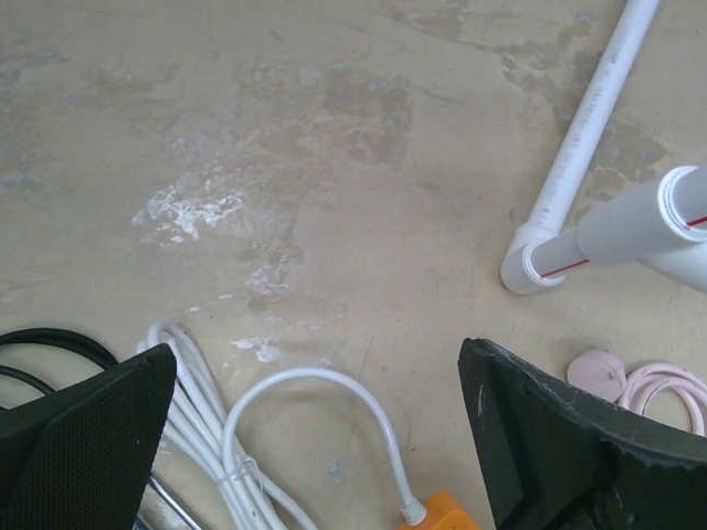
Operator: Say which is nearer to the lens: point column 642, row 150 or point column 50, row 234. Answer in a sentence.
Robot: Point column 50, row 234 is closer.
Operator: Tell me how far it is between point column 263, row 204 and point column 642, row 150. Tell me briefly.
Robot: roughly 323 millimeters
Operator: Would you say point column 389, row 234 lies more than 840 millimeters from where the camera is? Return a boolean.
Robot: false
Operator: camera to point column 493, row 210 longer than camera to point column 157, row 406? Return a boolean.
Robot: true
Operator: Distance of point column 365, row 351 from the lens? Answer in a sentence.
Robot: I'd estimate 340 millimeters.
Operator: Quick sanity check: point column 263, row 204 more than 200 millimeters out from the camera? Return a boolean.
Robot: true
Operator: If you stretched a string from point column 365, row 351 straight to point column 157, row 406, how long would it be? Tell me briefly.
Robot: Around 224 millimeters.
